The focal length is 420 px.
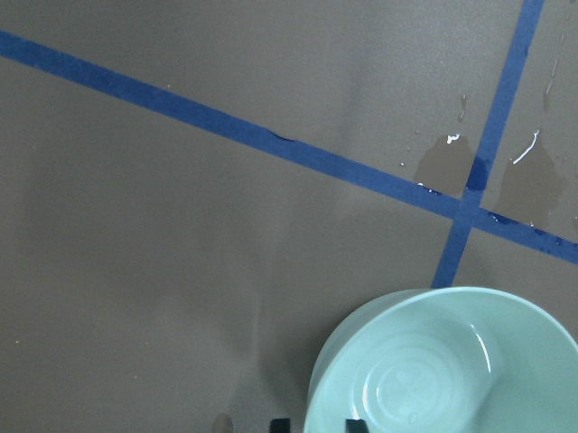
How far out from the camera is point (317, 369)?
0.177m

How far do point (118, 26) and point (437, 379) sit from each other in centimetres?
21.3

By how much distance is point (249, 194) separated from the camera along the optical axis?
18.6cm

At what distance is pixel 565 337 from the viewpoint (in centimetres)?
16.1

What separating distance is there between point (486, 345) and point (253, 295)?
111mm

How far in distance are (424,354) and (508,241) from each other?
68 mm

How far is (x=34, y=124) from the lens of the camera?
17.4 centimetres

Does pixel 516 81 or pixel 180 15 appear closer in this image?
pixel 180 15

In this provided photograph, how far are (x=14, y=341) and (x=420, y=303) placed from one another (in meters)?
0.176

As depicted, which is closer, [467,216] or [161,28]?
[161,28]

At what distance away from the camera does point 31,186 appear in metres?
0.175

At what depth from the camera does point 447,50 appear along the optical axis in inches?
7.62

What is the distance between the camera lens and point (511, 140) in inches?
7.90

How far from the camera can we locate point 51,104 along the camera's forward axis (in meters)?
0.174

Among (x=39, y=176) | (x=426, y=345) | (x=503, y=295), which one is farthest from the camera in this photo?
(x=426, y=345)

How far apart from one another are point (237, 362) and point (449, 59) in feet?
0.557

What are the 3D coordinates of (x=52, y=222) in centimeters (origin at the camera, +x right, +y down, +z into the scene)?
(-10.0, 0.2, 17.7)

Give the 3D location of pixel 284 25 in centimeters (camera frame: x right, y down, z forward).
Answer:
(-0.2, -8.5, 18.4)

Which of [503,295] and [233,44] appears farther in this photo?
[233,44]

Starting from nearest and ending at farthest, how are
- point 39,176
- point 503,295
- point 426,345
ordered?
point 503,295
point 39,176
point 426,345

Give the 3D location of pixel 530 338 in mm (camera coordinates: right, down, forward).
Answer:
(100, 50, 173)

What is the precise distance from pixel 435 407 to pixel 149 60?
0.205 m

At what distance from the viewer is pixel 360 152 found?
0.628 feet
